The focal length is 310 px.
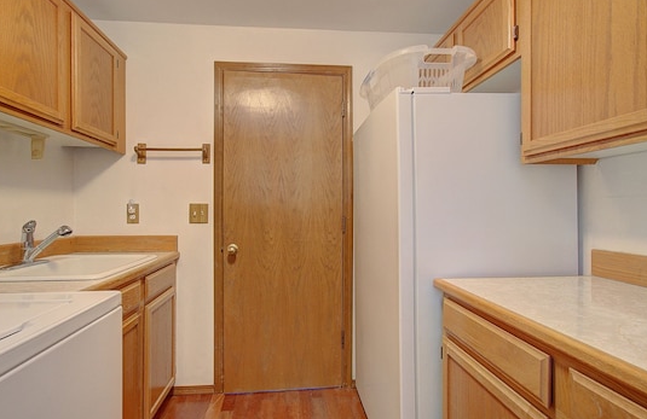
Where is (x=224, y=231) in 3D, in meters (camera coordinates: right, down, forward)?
(-0.64, 0.14, 1.94)

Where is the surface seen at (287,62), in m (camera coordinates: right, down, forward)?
(-0.24, -0.97, 2.00)

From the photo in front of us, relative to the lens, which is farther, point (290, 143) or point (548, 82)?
point (290, 143)

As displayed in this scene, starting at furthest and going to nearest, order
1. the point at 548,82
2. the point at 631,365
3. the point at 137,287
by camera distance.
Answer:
1. the point at 137,287
2. the point at 548,82
3. the point at 631,365

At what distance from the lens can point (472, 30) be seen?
1.51 metres

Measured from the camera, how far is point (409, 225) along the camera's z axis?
1158mm

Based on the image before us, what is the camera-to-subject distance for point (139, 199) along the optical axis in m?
1.90

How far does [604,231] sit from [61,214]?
2691 mm

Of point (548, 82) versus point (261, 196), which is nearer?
point (548, 82)

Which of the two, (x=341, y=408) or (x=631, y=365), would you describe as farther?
(x=341, y=408)

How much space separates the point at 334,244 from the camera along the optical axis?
2015 mm

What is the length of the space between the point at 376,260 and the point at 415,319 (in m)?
0.35

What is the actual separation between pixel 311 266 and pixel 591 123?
1.50 m

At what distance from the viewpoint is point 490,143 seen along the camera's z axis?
3.94 ft

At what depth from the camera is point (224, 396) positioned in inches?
74.5

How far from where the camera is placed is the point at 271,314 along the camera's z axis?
1954mm

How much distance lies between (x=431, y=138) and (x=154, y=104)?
171cm

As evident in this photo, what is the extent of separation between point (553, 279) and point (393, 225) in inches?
23.4

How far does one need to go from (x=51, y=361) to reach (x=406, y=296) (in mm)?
1042

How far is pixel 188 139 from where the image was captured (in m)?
1.93

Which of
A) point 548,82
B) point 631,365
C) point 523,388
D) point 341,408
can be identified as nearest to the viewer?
point 631,365

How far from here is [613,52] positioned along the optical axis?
0.86 meters

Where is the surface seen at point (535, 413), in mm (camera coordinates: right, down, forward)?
(492, 477, 736)
